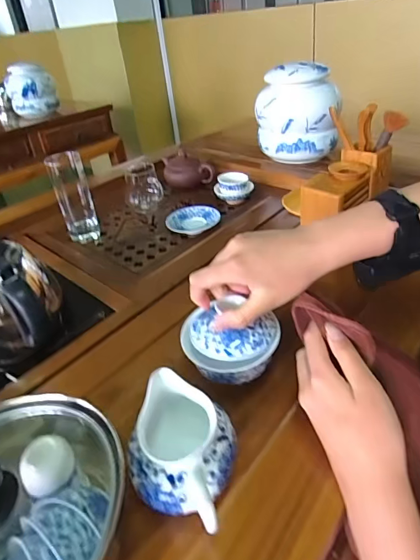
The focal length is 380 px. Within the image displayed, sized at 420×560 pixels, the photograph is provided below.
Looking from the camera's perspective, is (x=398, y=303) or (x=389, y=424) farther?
(x=398, y=303)

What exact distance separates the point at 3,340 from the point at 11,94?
160.4cm

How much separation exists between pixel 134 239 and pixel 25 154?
1.227 meters

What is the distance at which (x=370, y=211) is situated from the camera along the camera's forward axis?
1.122ft

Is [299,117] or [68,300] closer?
[68,300]

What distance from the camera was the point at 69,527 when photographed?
0.842 feet

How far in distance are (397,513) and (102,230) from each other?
0.669 metres

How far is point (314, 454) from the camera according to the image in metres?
0.332

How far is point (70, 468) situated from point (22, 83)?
69.72 inches

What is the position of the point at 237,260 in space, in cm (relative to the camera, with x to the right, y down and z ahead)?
(2.5, -2.1, 32.6)

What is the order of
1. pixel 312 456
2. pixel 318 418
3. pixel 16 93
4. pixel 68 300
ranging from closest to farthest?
pixel 318 418 < pixel 312 456 < pixel 68 300 < pixel 16 93

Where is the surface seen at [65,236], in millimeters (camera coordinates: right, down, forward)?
(-289, -99, 780)

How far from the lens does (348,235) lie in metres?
0.323

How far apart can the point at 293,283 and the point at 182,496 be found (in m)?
0.173

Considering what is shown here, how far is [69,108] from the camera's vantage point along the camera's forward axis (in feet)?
6.426

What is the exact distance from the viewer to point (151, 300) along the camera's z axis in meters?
0.556

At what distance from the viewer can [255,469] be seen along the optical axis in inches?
12.77

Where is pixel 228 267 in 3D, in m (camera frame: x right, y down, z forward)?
(0.018, -0.015, 0.328)

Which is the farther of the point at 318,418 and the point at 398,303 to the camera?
the point at 398,303

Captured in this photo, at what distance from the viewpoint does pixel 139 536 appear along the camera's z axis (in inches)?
11.87

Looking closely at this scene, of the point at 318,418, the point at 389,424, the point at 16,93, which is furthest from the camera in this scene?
the point at 16,93

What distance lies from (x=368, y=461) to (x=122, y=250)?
1.754ft

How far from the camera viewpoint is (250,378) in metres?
0.362
